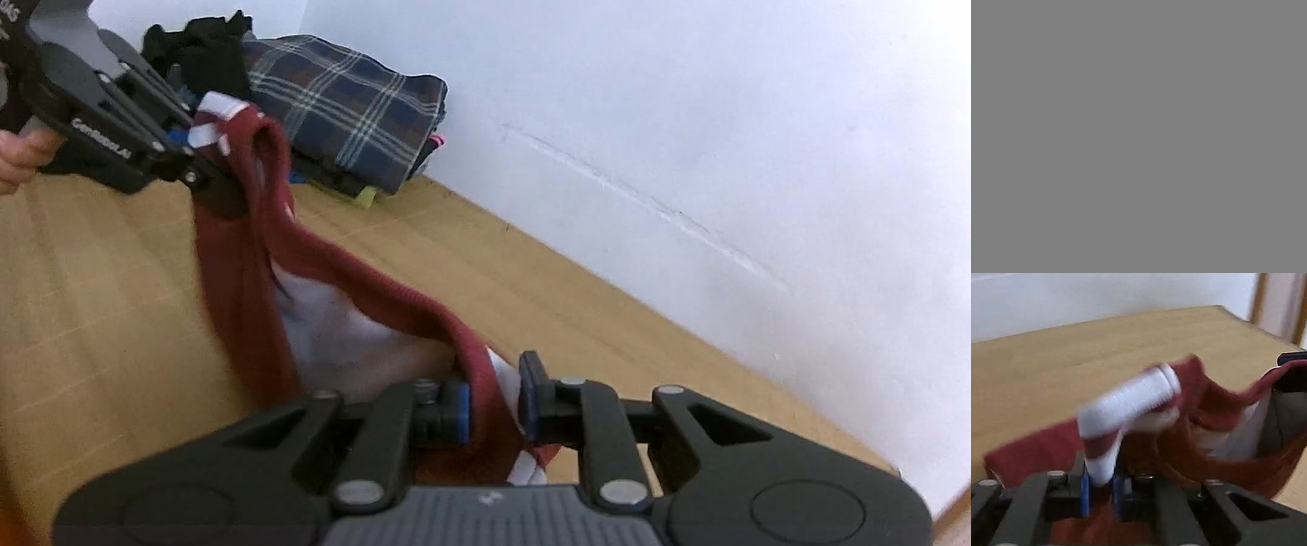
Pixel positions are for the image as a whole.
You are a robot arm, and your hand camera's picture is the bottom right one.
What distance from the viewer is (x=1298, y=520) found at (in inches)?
2.78

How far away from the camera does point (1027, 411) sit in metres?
0.46

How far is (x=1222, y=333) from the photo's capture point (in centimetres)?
84.8

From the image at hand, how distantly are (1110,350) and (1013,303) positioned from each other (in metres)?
0.26

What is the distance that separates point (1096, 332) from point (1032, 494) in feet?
2.26

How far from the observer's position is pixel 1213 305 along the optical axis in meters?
1.07

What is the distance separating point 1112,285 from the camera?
82.7 cm

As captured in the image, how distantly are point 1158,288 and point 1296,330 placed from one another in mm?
1244

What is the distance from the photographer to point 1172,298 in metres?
0.99

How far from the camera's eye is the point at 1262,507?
0.08m

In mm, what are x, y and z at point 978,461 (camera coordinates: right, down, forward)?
(-206, 72, 367)

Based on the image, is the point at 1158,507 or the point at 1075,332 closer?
the point at 1158,507

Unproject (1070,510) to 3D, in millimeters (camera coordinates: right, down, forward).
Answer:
(-21, 32, 94)

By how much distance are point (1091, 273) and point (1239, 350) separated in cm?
43.7

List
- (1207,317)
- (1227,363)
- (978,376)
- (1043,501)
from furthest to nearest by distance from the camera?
(1207,317) → (1227,363) → (978,376) → (1043,501)

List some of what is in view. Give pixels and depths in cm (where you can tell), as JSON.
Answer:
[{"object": "white-and-maroon ribbed cuff", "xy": [1131, 402]}, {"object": "straw-matted table", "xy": [1000, 380], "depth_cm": 52.4}, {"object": "maroon trousers", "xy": [1190, 448]}]

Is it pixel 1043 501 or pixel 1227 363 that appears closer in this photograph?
pixel 1043 501

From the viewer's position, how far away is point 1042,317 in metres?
0.74
